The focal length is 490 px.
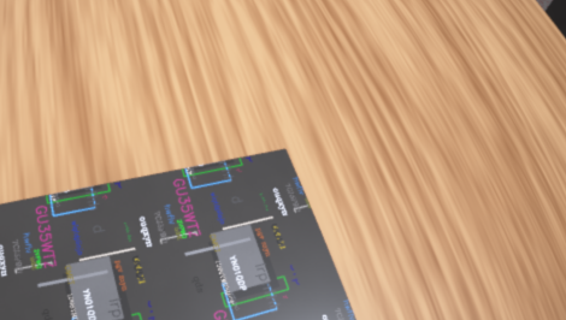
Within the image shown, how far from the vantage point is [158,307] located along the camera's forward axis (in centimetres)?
21.1

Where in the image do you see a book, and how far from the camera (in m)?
[154, 296], 0.214 m

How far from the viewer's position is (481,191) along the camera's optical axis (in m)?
0.32

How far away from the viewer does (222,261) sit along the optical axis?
23.2 cm

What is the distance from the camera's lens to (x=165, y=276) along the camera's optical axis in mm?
220

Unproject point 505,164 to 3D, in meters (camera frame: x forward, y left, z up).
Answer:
(0.342, -0.169, -0.003)

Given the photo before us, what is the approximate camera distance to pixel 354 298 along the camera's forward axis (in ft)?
0.84

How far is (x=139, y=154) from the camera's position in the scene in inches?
10.52

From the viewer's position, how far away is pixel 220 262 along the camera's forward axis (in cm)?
23.2

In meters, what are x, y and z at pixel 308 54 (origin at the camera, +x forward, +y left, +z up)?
(0.346, -0.020, 0.076)

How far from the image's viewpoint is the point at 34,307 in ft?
0.64
